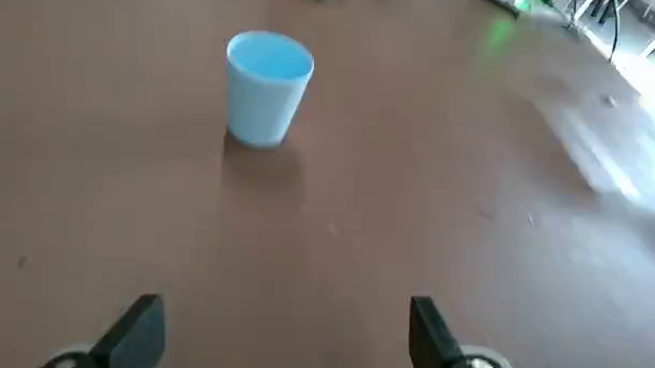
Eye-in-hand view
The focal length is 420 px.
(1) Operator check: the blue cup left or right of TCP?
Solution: Hmm, left.
